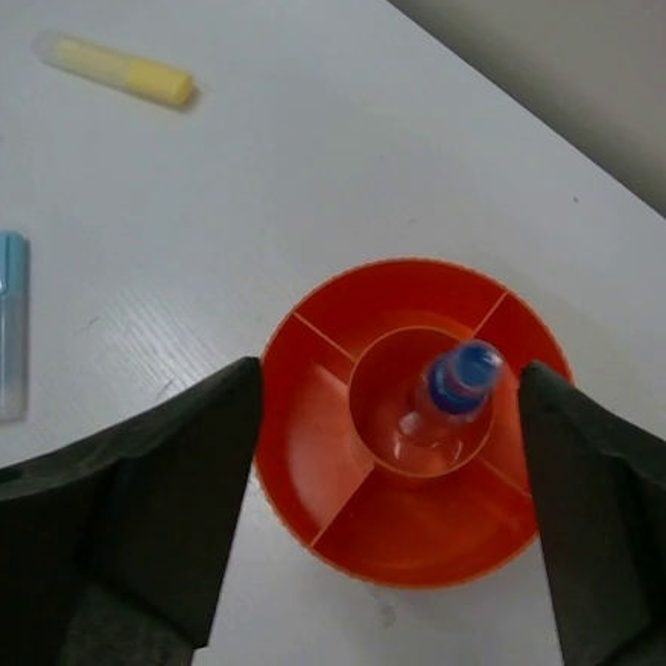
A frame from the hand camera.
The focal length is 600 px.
What is the Euclidean distance from the gripper fingertips to the bottle at (x=453, y=388)?
8.1 cm
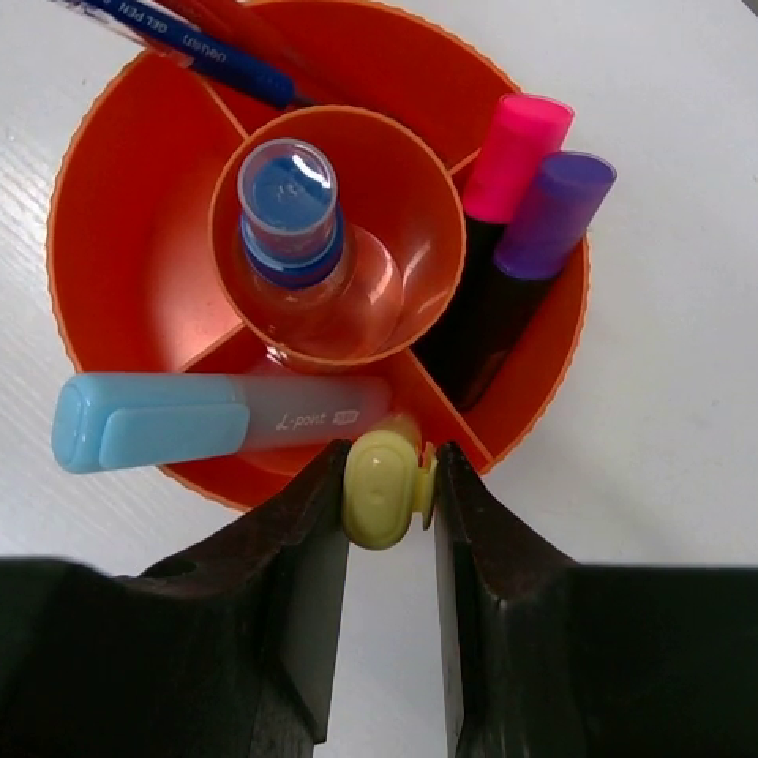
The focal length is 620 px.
What is the Euclidean distance from the gripper fingertips to the purple marker at (x=572, y=182)?
8.4 cm
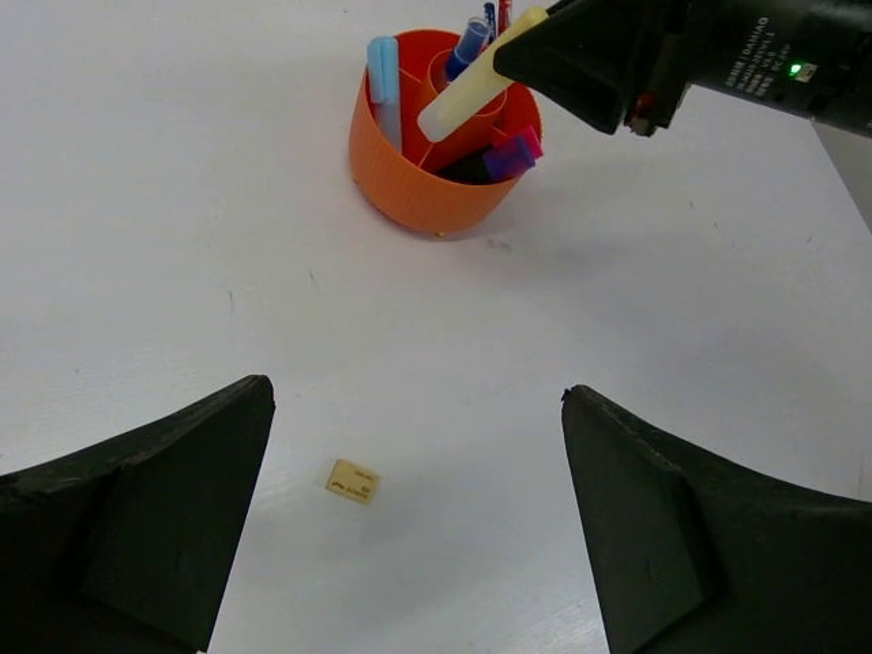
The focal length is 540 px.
What is the Euclidean distance from the gripper fingertips to the blue pen at (x=383, y=51)?
32.4 cm
